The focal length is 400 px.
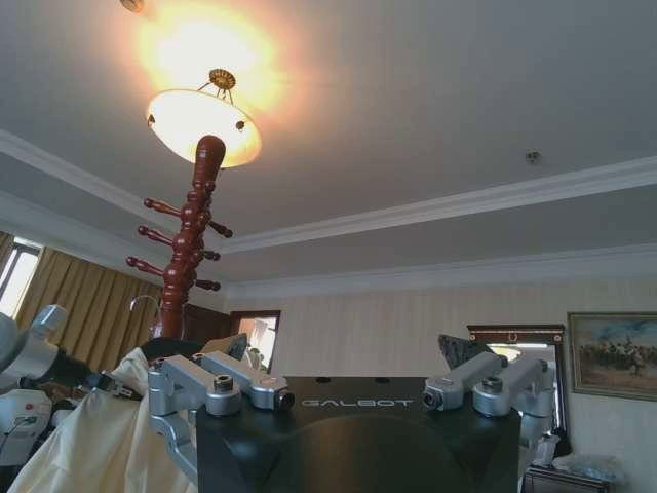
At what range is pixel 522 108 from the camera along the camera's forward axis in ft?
6.825

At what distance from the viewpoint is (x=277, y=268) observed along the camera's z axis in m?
4.787

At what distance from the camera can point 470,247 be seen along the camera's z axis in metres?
3.465

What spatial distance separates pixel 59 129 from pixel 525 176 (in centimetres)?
325.9

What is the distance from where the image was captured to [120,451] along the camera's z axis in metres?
0.745

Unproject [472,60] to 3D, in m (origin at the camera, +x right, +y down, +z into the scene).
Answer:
(0.688, -0.877, 1.844)

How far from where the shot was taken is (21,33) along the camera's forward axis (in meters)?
2.065

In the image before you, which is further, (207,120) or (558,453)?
(558,453)

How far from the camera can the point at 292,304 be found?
16.480 ft

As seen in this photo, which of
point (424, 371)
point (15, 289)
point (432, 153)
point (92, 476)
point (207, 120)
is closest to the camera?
point (92, 476)

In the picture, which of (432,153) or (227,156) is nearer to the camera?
(227,156)

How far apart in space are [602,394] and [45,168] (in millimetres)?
4571

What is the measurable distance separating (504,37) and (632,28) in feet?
1.567

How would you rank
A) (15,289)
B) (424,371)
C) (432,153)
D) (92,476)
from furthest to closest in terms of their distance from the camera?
(15,289), (424,371), (432,153), (92,476)

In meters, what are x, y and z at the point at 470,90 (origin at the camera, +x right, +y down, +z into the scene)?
(0.741, -0.802, 2.017)

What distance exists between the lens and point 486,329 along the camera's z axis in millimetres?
3455

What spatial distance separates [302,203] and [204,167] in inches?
88.13

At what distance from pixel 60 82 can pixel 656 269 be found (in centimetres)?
424.5

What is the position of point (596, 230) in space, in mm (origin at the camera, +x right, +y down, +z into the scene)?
(1986, -139, 2896)

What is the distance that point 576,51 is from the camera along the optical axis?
1.732m

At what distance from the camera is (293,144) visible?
2.659 m

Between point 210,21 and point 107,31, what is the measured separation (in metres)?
0.574

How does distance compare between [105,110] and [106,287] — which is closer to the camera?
[105,110]
